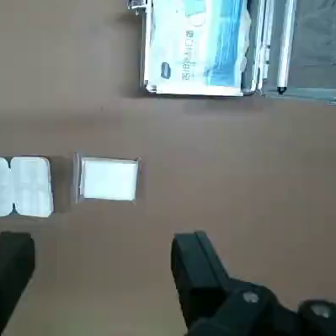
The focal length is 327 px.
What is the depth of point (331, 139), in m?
0.595
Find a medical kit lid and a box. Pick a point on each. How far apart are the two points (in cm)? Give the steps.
Medical kit lid: at (324, 16), depth ≈ 36.3 cm
Box: at (107, 179), depth ≈ 57.8 cm
Difference in the image plane ≈ 33.2 cm
Depth difference = 57.8 - 36.3 = 21.5 cm
Total distance = √(difference in the image plane² + depth difference²) = √(33.2² + 21.5²) = 39.6 cm
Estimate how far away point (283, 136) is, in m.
0.593
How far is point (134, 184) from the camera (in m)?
0.582
